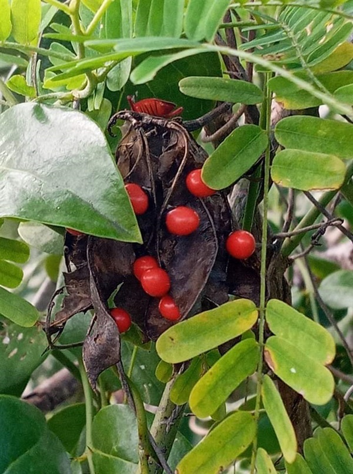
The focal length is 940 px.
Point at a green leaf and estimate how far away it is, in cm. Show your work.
Position in the image: (206, 330)
Opposite edges: (158, 352), (255, 308)
Size in the image = sqrt((255 - 158)**2 + (352 - 308)**2) = 107 px
Actual size ~ 1.9 cm
Distance from the camera = focal length * actual size / size in the image = 940 * 1.9 / 107 = 16.7 cm
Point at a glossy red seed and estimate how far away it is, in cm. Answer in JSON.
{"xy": [182, 221], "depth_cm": 17.3}
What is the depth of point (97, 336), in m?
0.176
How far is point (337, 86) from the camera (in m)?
0.177
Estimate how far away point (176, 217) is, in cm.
17.3
